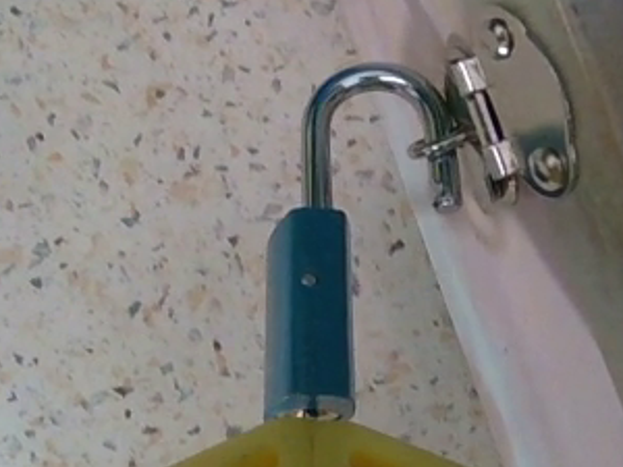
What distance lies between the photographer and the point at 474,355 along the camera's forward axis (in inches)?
6.24

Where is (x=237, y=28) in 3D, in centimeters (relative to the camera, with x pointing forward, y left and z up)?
(16.4, 1.5, 4.2)

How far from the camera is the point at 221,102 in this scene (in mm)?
163

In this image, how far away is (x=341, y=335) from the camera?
0.325 feet

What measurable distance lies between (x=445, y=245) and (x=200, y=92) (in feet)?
0.189

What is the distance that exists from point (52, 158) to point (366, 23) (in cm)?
6.6

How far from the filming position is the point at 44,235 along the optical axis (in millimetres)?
157

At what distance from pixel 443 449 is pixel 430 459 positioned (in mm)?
86

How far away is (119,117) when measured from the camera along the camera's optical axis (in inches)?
6.29

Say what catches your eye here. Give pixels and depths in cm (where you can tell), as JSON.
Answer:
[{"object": "hasp", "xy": [526, 127]}, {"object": "padlock", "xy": [308, 308], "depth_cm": 9.9}]

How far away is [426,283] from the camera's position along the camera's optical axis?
167 mm

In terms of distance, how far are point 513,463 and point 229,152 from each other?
0.080m

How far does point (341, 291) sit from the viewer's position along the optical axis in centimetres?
10.1

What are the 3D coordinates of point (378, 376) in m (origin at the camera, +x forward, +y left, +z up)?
(0.164, -0.013, -0.028)

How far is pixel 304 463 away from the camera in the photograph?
0.081 metres
